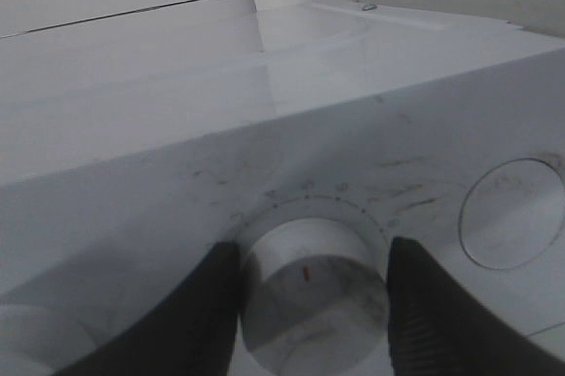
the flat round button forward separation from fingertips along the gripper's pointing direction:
2.7 centimetres.
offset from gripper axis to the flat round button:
6.0 centimetres right / 0.1 centimetres up.
